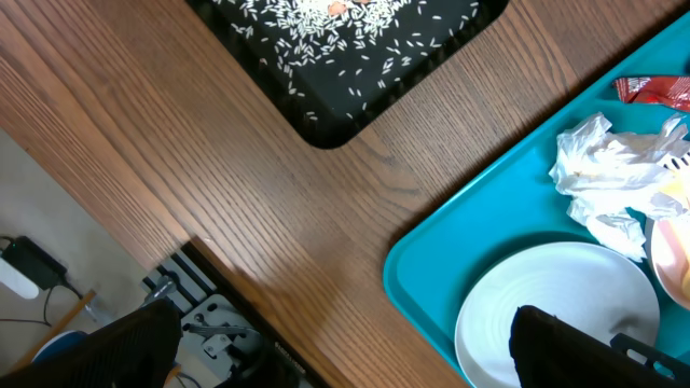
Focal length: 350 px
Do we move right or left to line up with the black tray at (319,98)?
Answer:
left
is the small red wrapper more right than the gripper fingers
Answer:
Yes.
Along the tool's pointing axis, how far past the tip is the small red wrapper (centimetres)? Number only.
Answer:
21.7
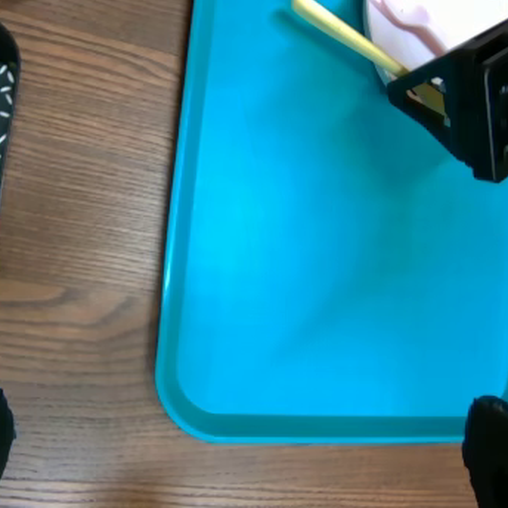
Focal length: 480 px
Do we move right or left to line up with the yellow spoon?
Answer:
right
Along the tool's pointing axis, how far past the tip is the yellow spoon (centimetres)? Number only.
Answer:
28.9
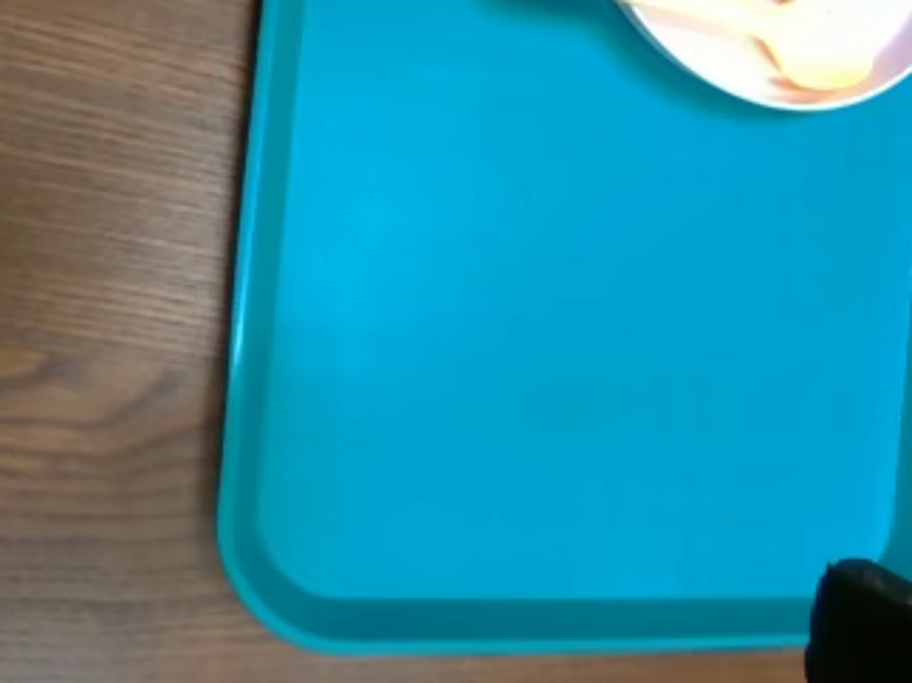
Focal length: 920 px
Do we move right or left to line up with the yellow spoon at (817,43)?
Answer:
right
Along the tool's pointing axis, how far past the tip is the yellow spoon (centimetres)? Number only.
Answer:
29.9
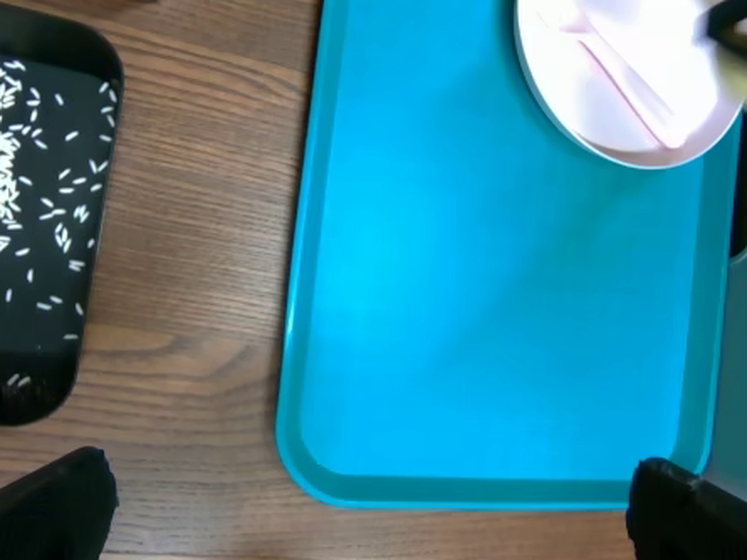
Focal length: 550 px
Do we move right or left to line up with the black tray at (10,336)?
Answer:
left
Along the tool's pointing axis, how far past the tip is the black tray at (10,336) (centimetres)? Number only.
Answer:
16.3
